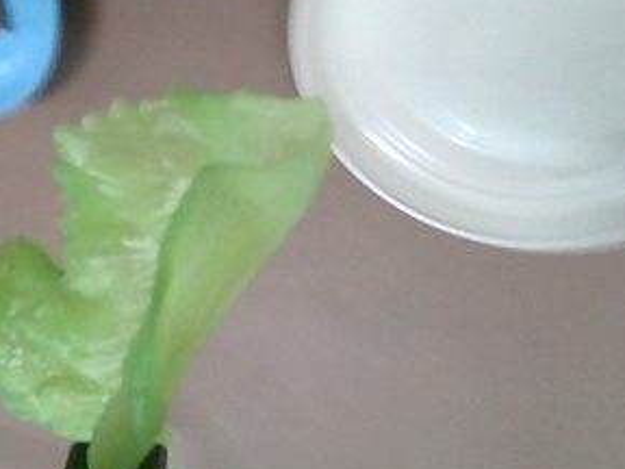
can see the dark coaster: N.
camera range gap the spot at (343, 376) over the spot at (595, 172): 19 cm.
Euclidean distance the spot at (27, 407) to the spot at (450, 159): 31 cm.
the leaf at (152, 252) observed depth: 14 cm.
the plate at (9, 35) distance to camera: 47 cm.
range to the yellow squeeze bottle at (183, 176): Not in the image.
